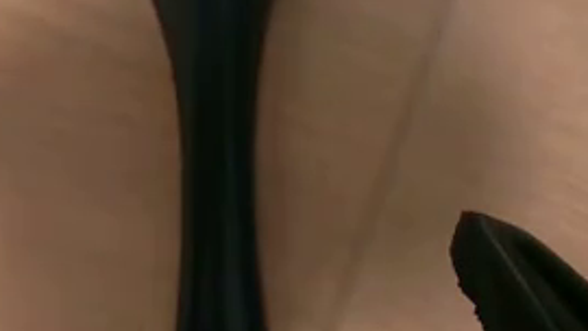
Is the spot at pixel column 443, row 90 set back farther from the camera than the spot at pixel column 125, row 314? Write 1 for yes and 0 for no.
1
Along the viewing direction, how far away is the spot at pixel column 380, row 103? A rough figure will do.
Maybe 20cm.
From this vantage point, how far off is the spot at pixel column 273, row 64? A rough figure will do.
Maybe 20cm.
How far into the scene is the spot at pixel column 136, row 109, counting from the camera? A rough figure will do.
About 19cm from the camera.
